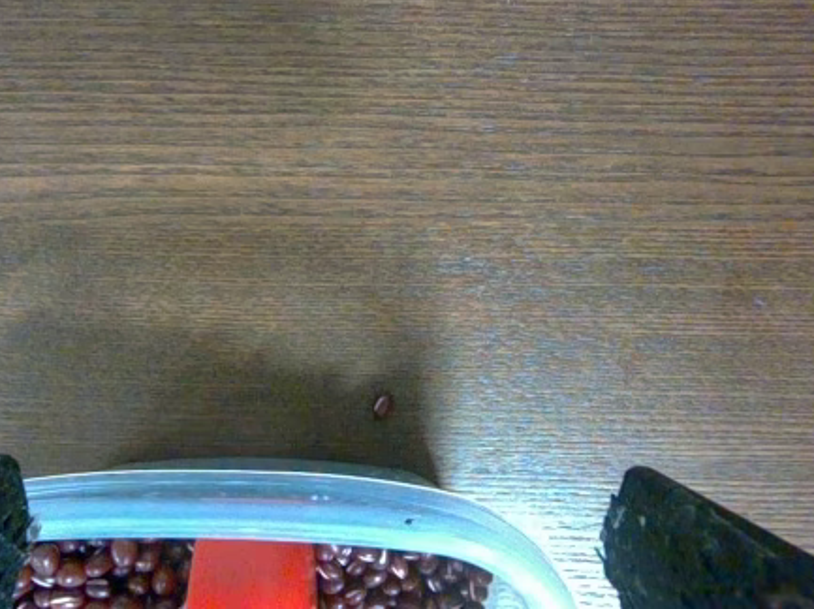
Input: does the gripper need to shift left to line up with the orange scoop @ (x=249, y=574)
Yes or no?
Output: yes
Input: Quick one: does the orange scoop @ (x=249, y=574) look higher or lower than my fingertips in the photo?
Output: The orange scoop @ (x=249, y=574) is lower in the photo.
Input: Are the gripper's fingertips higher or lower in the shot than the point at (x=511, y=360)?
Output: The gripper's fingertips are lower in the shot.
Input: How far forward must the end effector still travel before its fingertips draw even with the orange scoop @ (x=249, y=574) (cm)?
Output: The orange scoop @ (x=249, y=574) is 3 cm ahead.
